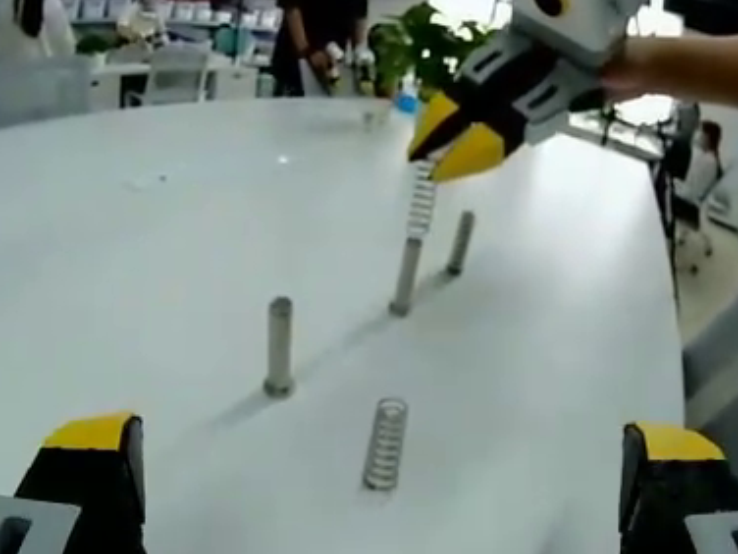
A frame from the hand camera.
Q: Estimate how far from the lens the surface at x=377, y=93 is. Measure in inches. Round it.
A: 55 in.
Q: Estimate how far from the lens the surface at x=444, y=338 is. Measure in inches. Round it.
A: 11 in.
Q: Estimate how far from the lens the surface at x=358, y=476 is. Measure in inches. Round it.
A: 7 in.
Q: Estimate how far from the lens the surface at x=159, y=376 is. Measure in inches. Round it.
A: 8 in.
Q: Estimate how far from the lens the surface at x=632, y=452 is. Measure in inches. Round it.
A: 3 in.
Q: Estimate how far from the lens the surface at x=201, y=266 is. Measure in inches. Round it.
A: 12 in.
